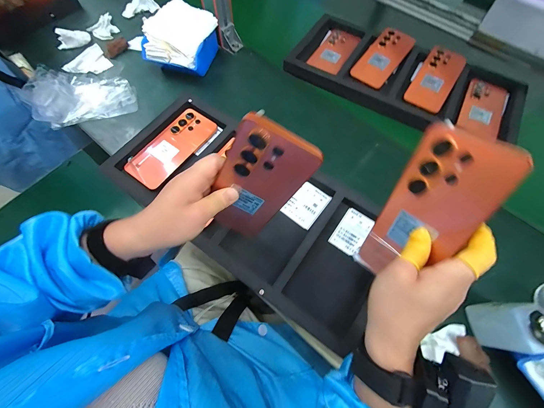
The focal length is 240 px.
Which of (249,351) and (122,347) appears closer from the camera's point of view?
(122,347)

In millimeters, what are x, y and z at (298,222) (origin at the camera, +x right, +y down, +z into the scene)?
(45, 30, 403)

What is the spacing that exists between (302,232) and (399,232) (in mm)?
164

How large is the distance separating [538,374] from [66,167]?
109.6cm

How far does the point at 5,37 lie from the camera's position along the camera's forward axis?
23.14 inches

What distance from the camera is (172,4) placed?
0.506 m

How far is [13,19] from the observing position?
58.2 cm

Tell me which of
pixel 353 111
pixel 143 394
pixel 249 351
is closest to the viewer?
pixel 143 394

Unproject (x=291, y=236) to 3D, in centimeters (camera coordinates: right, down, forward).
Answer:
(3.3, 5.4, 40.0)

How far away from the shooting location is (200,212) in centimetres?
24.6

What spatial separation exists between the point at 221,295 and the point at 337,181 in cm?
33.0

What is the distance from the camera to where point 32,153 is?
76.8cm

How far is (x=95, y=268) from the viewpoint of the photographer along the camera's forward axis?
246 mm

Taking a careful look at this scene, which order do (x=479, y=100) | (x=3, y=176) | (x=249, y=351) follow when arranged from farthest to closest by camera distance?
(x=3, y=176) > (x=479, y=100) > (x=249, y=351)

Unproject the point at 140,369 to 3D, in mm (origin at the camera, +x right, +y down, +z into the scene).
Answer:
(-110, 139, 204)

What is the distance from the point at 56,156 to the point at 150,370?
0.930 metres

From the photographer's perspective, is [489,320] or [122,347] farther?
[489,320]

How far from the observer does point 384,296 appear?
0.218 m

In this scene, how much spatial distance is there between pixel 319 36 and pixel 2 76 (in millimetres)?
865

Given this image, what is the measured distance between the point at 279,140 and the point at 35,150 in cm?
94.5

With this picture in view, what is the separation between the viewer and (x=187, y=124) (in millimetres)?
464

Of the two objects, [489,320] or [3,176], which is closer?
[489,320]

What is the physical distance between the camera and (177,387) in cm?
20.5
